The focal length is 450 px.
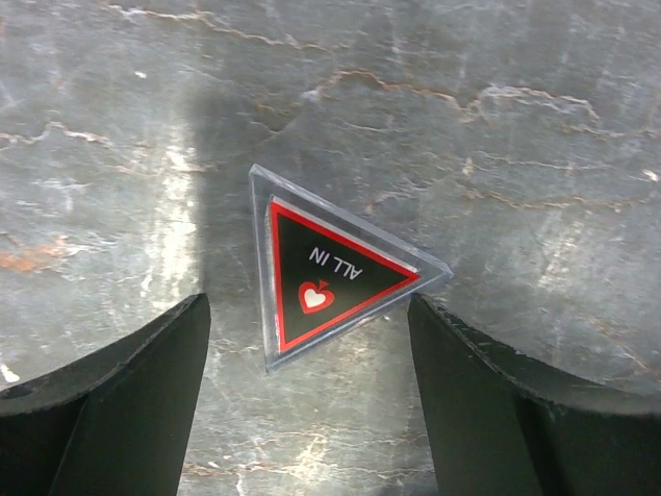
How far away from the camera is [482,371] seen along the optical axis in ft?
0.28

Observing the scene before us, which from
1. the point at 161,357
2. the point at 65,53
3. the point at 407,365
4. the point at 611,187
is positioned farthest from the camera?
the point at 407,365

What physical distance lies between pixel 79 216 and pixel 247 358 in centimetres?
7.5

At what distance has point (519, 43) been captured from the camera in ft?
0.42

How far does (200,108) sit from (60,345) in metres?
0.10

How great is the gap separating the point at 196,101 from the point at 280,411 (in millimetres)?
117

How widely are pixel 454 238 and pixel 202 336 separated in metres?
0.09

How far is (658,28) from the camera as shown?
0.423ft

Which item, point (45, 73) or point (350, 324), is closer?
point (45, 73)

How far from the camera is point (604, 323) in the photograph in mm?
167

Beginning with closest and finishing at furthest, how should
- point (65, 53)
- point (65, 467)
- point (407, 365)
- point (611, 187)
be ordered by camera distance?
point (65, 467) < point (65, 53) < point (611, 187) < point (407, 365)

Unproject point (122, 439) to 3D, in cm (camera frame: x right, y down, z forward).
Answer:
(-3.7, 3.4, 7.9)

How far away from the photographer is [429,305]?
13.0cm

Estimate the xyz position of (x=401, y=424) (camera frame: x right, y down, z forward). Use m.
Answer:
(0.028, 0.071, 0.181)

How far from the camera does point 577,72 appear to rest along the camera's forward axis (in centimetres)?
13.2

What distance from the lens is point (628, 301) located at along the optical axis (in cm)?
16.4

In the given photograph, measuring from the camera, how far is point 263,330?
160 millimetres

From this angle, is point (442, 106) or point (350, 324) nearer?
point (442, 106)

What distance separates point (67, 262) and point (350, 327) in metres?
0.10

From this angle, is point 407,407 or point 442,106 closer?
point 442,106

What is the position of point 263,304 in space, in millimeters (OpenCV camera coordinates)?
(-23, 20, 156)

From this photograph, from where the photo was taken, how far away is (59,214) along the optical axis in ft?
0.46
